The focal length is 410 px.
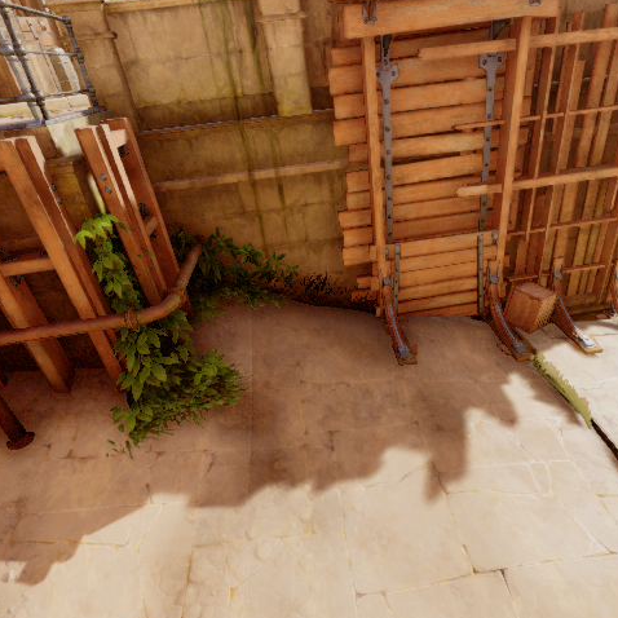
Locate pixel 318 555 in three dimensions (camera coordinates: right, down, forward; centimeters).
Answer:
(10, 233, 387)

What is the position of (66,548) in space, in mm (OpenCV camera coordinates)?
(-2212, 2215, 3998)

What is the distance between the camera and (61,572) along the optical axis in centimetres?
385

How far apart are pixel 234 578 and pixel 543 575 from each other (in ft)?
9.08

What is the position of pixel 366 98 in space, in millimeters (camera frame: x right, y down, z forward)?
(785, -2788, 5501)

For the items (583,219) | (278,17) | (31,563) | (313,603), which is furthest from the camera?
(583,219)

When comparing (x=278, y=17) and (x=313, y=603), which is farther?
(x=278, y=17)

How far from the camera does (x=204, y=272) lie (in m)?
6.59

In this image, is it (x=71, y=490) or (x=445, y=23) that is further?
(x=445, y=23)

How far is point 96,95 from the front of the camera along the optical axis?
224 inches

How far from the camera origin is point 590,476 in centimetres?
435

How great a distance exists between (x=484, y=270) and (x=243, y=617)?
19.2 feet

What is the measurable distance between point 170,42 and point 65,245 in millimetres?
3045

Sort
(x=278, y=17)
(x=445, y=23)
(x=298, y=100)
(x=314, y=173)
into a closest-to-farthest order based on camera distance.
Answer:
(x=445, y=23) < (x=278, y=17) < (x=298, y=100) < (x=314, y=173)

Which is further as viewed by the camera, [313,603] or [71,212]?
[71,212]

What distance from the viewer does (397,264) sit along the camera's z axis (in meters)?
6.64

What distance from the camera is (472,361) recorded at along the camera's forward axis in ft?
20.2

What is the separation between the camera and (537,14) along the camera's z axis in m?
4.91

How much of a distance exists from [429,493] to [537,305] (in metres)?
3.81

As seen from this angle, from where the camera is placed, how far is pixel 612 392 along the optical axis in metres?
5.50

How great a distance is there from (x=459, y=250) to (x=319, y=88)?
3229 millimetres

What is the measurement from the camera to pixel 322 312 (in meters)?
7.02

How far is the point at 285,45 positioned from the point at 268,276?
329 cm
